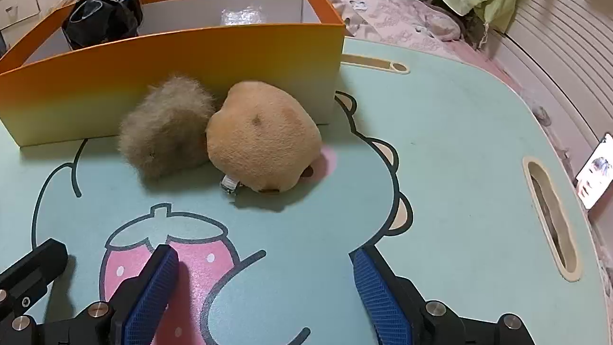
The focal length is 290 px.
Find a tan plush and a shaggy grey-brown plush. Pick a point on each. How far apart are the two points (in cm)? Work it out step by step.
Tan plush: at (264, 140), depth ≈ 12.4 cm
Shaggy grey-brown plush: at (161, 140), depth ≈ 12.7 cm
Gap in the image plane ≈ 4.7 cm
Depth gap = 12.7 - 12.4 = 0.3 cm
Straight-line distance = √(gap in the image plane² + depth gap²) = √(4.7² + 0.3²) = 4.7 cm
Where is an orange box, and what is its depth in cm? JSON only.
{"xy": [48, 92], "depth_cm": 13.7}
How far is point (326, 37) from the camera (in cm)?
12.9
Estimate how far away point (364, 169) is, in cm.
15.4
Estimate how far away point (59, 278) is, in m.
0.111
